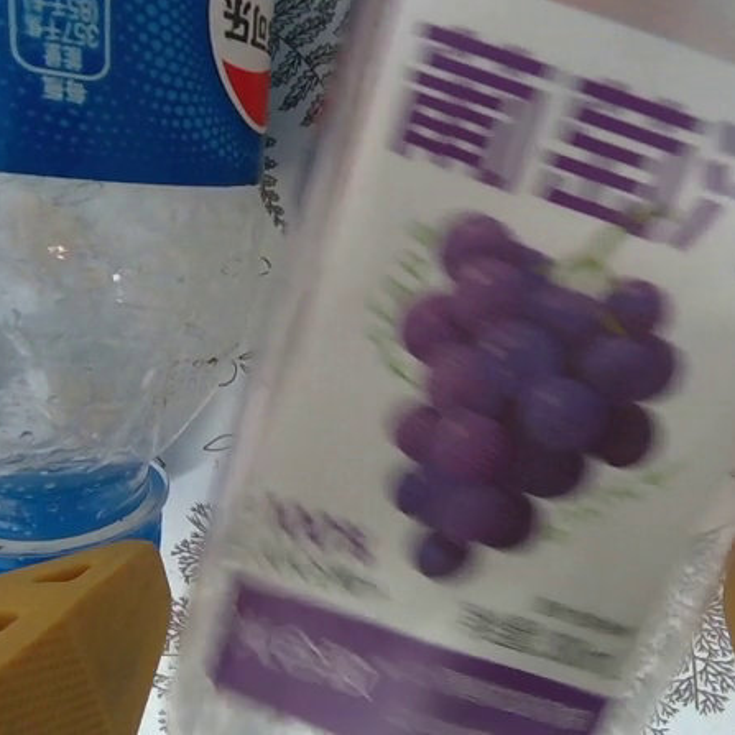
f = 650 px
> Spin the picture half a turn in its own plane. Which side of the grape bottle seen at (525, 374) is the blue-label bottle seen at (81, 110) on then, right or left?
right
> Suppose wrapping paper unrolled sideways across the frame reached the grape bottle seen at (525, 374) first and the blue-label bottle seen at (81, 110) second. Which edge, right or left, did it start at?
right
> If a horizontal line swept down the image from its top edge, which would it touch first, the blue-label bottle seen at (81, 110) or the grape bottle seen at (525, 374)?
the blue-label bottle
